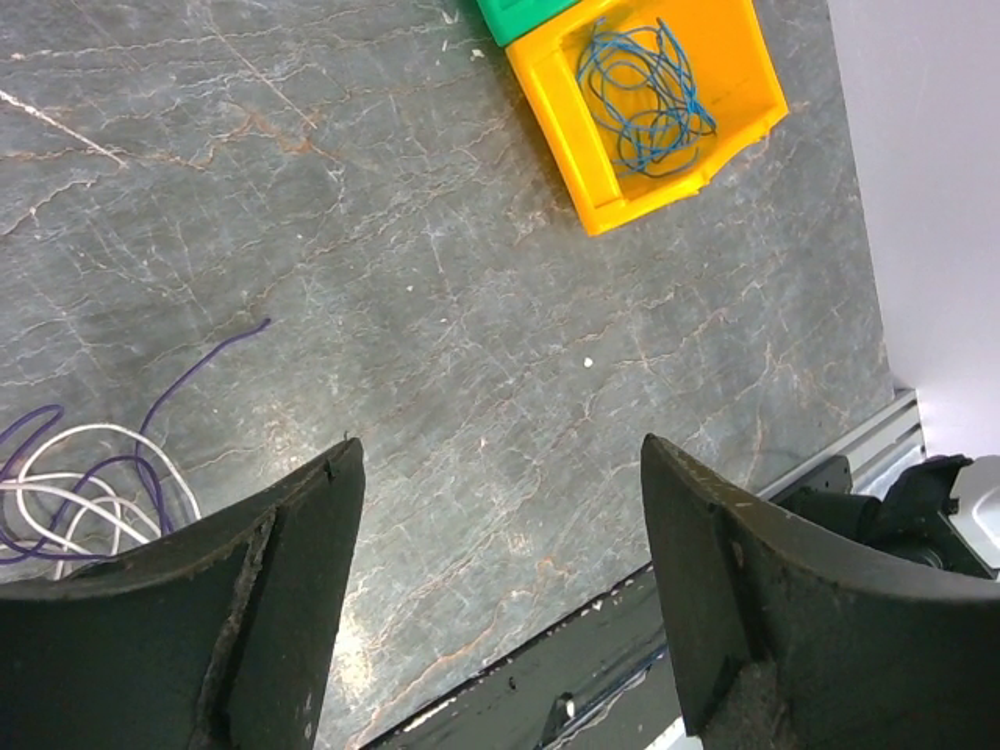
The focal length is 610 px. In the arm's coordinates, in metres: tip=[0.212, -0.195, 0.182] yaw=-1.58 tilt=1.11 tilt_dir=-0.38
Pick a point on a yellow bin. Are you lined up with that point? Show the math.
Yellow bin: pixel (721, 38)
Where the gripper would land if lowered vertically: (287, 454)
Gap right in the picture ≈ 0.265 m
Gap up in the picture ≈ 0.285 m
Picture right, in the arm's axes = (cos(yaw), sin(yaw)) = (cos(-1.58), sin(-1.58)) = (-0.009, -1.000)
Picture up, in the arm's axes = (-sin(yaw), cos(yaw)) = (1.000, -0.009)
Move = gap right × picture right + gap up × picture up = 0.265 × (-0.009, -1.000) + 0.285 × (1.000, -0.009) = (0.283, -0.268) m
New position = tip + move = (0.212, -0.195) + (0.283, -0.268) = (0.495, -0.463) m
Distance to move = √(0.283² + (-0.268)²) = 0.390 m
Lined up (within 0.02 m)? 0.390 ≥ 0.02, so no
